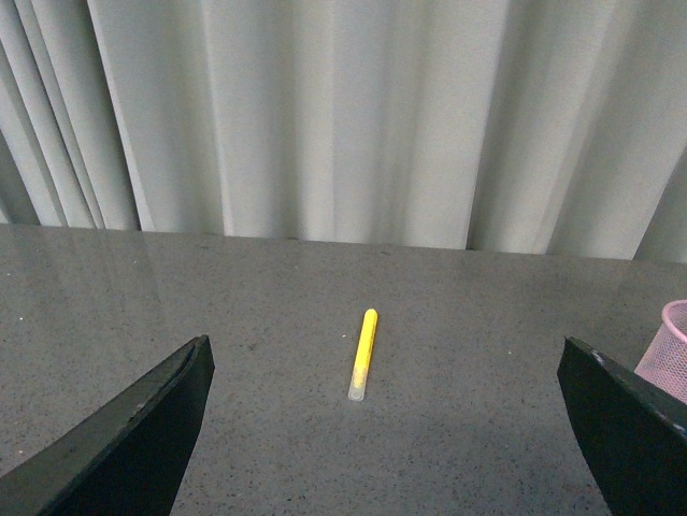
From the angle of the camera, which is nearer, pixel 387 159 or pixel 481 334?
pixel 481 334

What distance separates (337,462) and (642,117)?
1.952 feet

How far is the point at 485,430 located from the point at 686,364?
18.6 cm

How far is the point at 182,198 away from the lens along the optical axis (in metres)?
0.702

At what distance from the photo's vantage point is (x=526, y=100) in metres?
0.585

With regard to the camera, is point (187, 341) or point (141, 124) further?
point (141, 124)

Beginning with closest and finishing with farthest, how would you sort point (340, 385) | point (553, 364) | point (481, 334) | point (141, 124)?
point (340, 385) → point (553, 364) → point (481, 334) → point (141, 124)

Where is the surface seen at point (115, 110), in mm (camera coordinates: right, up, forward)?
(-316, 205, 592)

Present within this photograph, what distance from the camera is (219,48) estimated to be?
21.59 inches

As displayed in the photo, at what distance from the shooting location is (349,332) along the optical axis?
502 mm

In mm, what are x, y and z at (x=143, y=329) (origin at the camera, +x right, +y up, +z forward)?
(-234, -84, 498)

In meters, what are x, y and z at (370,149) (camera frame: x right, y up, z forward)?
(0.038, 0.155, 0.617)

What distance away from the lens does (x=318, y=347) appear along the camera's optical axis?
0.478 meters

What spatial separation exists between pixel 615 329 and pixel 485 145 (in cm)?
29.3

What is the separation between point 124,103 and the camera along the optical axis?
586 mm

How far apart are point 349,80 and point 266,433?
1.419ft

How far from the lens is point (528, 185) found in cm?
62.8

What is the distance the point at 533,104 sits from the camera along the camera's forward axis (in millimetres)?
579

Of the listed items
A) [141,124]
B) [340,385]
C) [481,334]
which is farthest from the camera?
[141,124]

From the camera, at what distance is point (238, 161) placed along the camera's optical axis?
634 mm

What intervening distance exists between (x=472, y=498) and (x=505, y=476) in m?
0.039

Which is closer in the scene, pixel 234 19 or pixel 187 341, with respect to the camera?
pixel 187 341

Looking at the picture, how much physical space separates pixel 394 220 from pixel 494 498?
43.7cm
